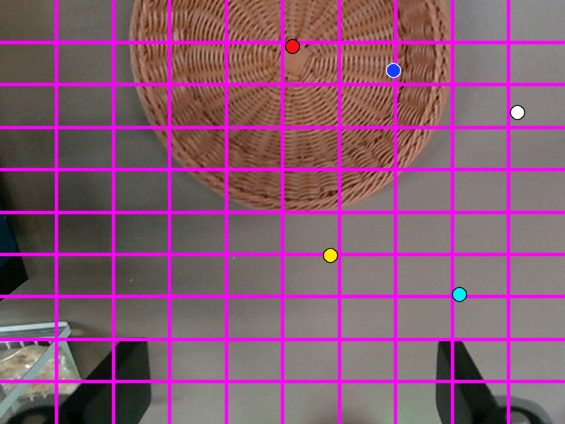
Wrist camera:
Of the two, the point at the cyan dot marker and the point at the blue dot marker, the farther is the point at the cyan dot marker.
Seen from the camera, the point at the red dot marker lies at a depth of 0.472 meters.
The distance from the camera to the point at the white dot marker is 0.477 meters.
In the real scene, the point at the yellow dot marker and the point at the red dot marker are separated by 0.240 meters, point to point.
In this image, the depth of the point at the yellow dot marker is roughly 0.575 meters.
